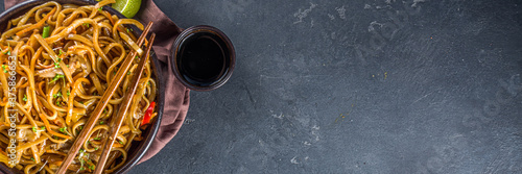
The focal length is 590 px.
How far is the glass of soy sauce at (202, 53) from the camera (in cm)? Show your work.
Edge pixels: (202, 24), (202, 90)
Actual span ≈ 8.8 cm
Span in the image = 90 - 24 = 66 px
Depth = focal length · actual span / span in the image = 590 · 8.8 / 66 = 78.7 cm
